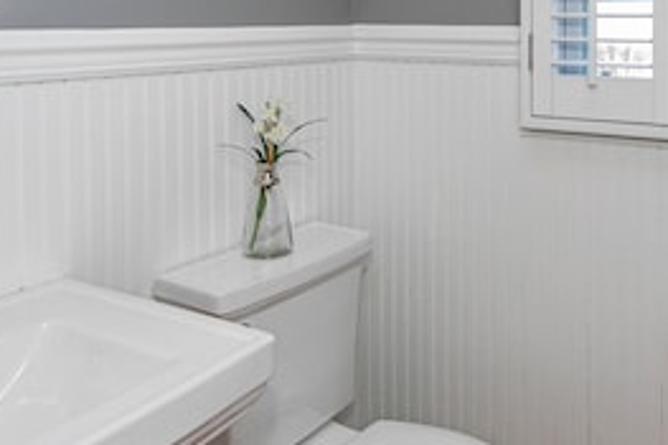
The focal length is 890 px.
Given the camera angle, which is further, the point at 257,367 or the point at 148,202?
the point at 148,202

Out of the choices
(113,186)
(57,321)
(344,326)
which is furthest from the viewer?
(344,326)

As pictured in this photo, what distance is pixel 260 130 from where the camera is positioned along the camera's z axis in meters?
1.87

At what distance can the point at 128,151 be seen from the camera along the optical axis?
168cm

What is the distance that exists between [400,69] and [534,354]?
2.40ft

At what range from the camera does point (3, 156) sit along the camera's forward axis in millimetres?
1488

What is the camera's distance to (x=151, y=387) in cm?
113

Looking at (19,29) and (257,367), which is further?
(19,29)

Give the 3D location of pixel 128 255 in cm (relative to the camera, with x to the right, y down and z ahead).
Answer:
(-37, 6, 169)

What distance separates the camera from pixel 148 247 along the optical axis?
173cm

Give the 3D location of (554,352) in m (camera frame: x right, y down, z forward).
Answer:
(0.48, 0.28, 1.89)

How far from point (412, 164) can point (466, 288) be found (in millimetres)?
319

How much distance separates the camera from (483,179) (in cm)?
196

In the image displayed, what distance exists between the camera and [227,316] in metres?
1.63

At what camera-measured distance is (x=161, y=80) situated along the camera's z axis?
1732mm

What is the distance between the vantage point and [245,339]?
1.28 m

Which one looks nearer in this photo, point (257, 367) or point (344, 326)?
point (257, 367)

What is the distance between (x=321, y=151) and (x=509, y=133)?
1.50ft

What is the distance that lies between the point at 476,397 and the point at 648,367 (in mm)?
443

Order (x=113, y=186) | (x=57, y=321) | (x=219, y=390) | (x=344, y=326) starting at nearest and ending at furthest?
1. (x=219, y=390)
2. (x=57, y=321)
3. (x=113, y=186)
4. (x=344, y=326)

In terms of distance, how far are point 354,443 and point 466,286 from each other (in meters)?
0.46

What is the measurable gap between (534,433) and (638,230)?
53cm

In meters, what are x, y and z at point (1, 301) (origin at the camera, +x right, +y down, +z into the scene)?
(-0.52, 0.13, 1.48)
